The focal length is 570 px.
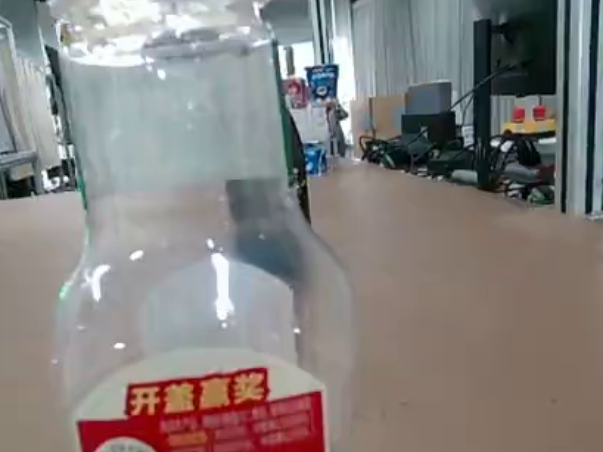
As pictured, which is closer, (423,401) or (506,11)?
(423,401)

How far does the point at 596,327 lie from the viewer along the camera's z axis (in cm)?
39.9

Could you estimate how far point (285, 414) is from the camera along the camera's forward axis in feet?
0.307

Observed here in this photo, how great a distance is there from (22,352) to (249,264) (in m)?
0.424

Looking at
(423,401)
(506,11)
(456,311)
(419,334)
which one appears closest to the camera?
(423,401)

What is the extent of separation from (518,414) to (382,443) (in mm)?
76

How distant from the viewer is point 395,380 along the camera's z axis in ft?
1.146

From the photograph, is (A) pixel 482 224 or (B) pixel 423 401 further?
(A) pixel 482 224

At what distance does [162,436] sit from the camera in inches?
3.56

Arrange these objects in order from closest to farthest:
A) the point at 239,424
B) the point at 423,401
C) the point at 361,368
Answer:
the point at 239,424, the point at 423,401, the point at 361,368

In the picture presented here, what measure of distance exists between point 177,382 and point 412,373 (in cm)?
29.0

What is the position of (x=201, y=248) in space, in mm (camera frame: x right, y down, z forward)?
(-18, 4, 99)

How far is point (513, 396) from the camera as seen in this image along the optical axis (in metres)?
0.318

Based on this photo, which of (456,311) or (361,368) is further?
(456,311)

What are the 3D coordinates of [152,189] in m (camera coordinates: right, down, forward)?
(-0.026, -0.006, 0.099)

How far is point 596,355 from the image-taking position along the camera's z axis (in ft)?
1.179

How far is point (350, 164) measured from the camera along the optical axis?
5.255 ft

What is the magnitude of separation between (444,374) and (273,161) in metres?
0.282

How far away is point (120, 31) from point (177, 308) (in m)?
0.049

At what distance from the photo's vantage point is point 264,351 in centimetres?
9.5

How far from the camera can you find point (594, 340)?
14.91 inches

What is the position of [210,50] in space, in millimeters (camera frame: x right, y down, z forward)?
(-16, -31, 101)

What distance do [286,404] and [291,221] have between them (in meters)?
0.034
